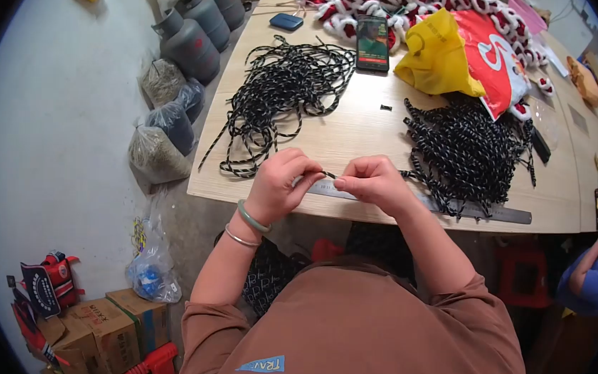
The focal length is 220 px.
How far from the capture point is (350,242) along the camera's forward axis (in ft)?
1.95

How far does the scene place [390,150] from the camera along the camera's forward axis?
396mm

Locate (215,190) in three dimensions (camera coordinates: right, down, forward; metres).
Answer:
(-0.176, 0.007, 0.439)

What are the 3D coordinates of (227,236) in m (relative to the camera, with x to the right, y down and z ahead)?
(-0.110, 0.077, 0.322)

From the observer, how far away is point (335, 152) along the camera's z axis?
1.323ft

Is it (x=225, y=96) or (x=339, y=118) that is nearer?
(x=339, y=118)

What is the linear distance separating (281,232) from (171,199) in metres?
0.80

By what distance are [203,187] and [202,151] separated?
85 mm

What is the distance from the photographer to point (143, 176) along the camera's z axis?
45.32 inches

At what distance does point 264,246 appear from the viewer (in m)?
0.64

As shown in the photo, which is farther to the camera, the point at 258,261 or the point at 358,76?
the point at 258,261

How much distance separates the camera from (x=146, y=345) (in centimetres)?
74.6

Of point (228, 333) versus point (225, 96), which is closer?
point (228, 333)

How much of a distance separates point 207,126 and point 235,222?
0.28 m

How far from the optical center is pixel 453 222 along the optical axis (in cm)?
34.0

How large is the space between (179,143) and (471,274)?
1.45 metres

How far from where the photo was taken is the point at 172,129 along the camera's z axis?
1145 mm

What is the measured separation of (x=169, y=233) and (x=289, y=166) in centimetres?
132.2

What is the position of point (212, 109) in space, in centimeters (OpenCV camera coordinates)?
(-21.1, -18.8, 48.1)

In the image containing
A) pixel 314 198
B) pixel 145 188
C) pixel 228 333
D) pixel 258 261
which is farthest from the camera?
pixel 145 188

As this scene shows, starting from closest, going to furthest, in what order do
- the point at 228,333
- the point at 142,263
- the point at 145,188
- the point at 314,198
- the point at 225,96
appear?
1. the point at 228,333
2. the point at 314,198
3. the point at 225,96
4. the point at 142,263
5. the point at 145,188

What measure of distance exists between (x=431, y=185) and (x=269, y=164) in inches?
11.25

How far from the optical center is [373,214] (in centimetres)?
37.8
